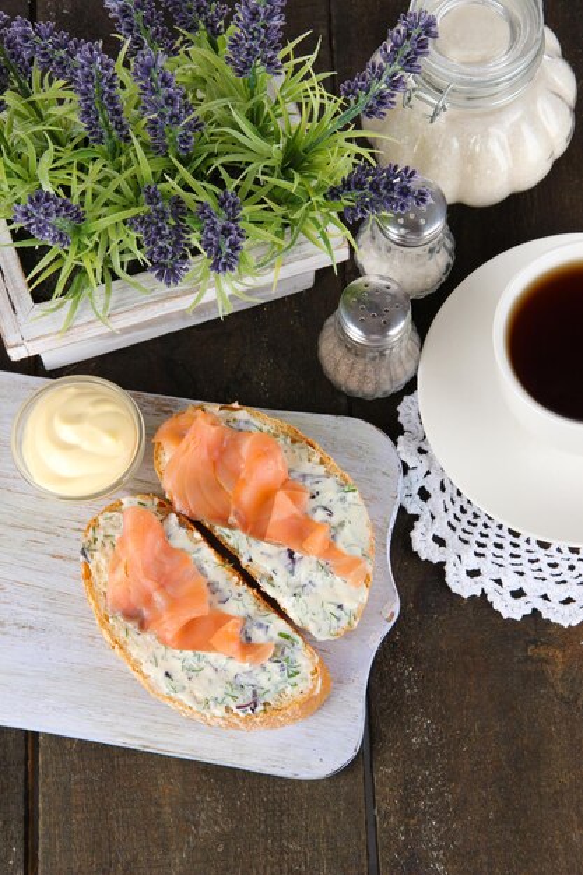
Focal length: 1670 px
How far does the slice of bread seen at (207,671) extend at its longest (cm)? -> It measures roughly 13.0 centimetres.
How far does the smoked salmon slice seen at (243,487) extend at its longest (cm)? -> It measures roughly 11.6 centimetres.
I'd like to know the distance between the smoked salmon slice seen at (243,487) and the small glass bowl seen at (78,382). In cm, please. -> Roughly 9.6 centimetres in a straight line.
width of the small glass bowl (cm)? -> My estimate is 6.2 centimetres.
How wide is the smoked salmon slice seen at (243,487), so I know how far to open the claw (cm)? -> Looks like 4.6 centimetres.
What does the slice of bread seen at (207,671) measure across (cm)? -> Just about 6.5 centimetres.
